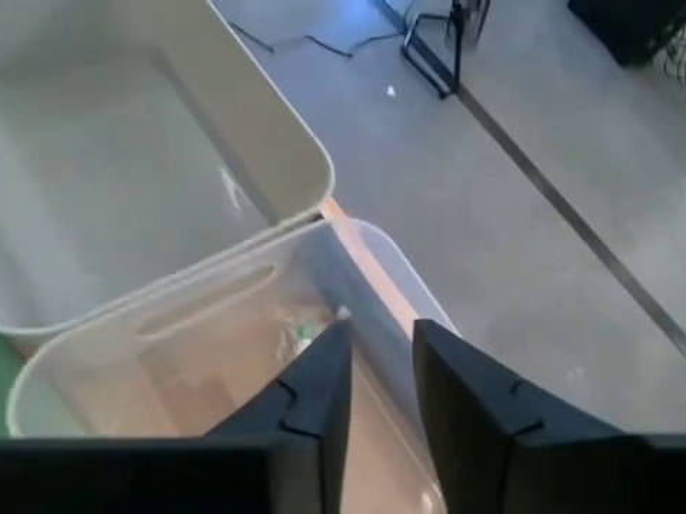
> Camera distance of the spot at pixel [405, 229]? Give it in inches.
54.4 inches
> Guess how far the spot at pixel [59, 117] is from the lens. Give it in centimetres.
26.0 centimetres
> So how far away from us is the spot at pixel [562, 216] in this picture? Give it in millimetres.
1611 millimetres
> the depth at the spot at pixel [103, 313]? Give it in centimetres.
14.6 centimetres
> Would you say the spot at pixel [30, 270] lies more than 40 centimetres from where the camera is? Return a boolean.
false
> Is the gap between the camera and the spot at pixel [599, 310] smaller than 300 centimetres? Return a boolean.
true
